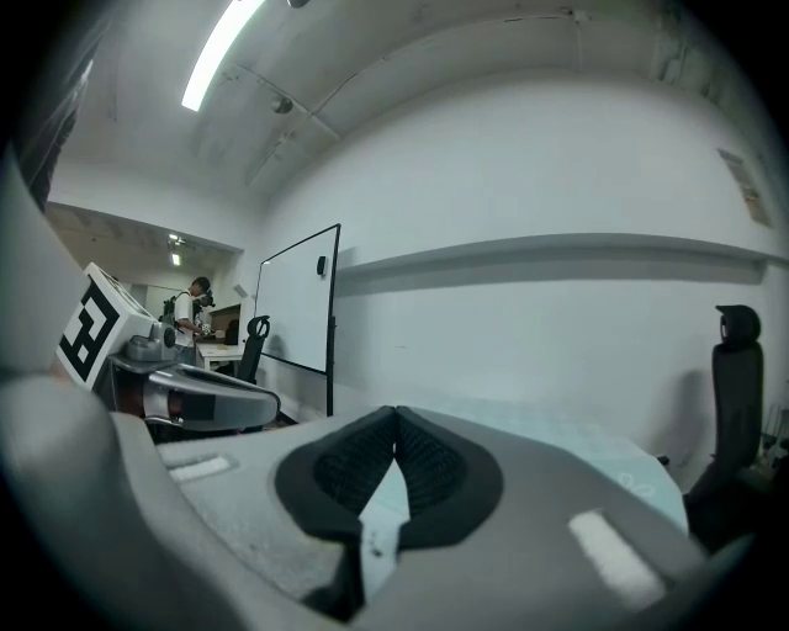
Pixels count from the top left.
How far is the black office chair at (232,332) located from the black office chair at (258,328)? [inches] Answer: 83.4in
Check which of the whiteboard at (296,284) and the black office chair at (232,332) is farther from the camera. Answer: the black office chair
